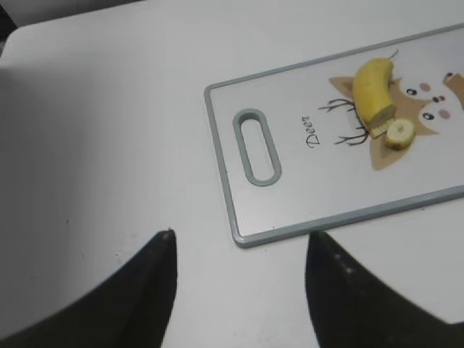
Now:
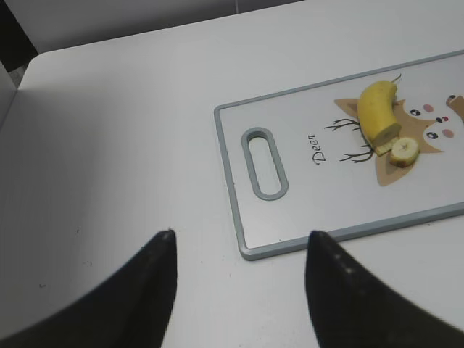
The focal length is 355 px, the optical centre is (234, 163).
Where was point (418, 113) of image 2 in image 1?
[414, 92]
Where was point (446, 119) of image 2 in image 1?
[442, 98]
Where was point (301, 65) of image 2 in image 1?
[294, 40]
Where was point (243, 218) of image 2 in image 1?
[237, 205]
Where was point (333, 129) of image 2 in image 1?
[328, 110]
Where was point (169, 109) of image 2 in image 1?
[157, 89]
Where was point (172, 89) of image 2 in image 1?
[160, 67]
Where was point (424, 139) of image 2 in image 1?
[420, 120]
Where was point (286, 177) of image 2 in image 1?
[279, 162]
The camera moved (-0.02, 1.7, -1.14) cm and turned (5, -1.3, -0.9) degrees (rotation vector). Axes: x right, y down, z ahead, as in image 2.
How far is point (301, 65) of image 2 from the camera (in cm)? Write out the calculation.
In image 1: (294, 40)
Lens distortion: small
With the camera's turn undone = (294, 40) rotated by (-5, 1.3, 0.9) degrees = (302, 74)
Parallax in y = 74 - 65 = 9 px, too small to triangulate
Estimated depth ≈ 51.3 cm
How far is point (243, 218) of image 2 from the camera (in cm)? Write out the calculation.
In image 1: (237, 205)
Lens distortion: small
With the camera's turn undone = (237, 205) rotated by (-5, 1.3, 0.9) degrees = (244, 237)
Parallax in y = 237 - 218 = 19 px
Pixels from centre = 237 - 163 = 74 px
Depth = (focal length · move down - pixels from centre · move ahead) / parallax = (355 · 1.7 - 74 · (-1.14)) / 19 = (603.5 - (-84.36)) / 19 = 687.86 / 19 = 36.2 cm
